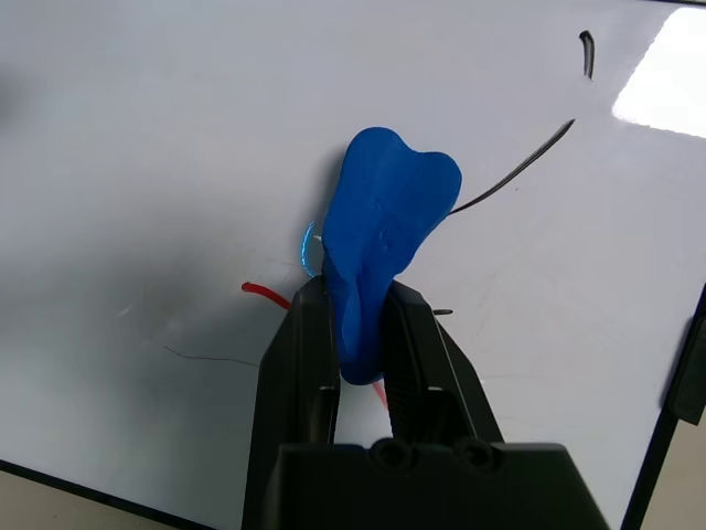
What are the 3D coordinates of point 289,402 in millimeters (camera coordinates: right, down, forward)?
(-11, 26, 81)

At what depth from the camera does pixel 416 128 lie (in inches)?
5.92

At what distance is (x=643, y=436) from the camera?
0.153 m

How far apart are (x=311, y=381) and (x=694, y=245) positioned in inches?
5.55

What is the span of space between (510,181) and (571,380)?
74mm

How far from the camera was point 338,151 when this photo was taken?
0.155m

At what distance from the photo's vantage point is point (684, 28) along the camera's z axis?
13.8 cm

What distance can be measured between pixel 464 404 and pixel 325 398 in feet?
0.089

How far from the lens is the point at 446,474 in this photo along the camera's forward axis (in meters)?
0.061

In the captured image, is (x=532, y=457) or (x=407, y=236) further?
(x=407, y=236)

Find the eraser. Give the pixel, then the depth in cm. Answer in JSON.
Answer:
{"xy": [386, 221], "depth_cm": 13.0}

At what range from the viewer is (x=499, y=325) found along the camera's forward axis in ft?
0.508

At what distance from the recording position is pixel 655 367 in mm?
150

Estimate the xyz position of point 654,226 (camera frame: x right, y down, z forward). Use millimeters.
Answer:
(104, -13, 145)

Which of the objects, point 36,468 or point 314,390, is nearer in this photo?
point 314,390

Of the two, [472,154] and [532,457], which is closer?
[532,457]

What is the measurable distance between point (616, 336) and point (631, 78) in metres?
0.086

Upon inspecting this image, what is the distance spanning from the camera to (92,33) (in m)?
0.162
